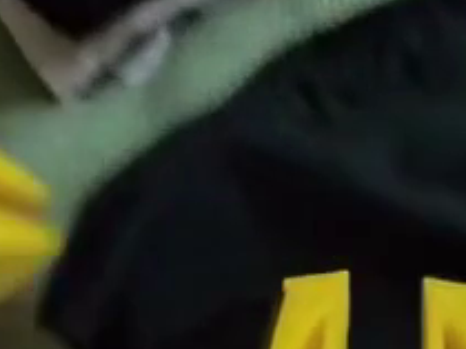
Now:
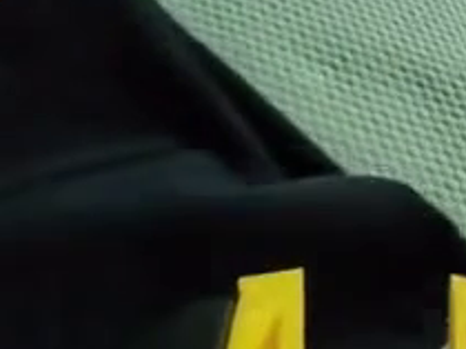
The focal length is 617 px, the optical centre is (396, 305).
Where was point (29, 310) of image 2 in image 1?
out of view
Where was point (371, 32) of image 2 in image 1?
out of view
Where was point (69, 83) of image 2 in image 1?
out of view
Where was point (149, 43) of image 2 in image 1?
out of view
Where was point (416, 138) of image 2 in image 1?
out of view
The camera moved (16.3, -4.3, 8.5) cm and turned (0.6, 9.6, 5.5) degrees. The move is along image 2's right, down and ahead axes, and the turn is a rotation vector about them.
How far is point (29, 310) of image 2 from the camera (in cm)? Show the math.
Same point in image 1: out of view, so can't triangulate
Depth by eye ≈ 21.4 cm
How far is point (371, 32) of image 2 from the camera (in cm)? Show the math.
Same point in image 1: out of view, so can't triangulate
Depth by eye ≈ 32.9 cm
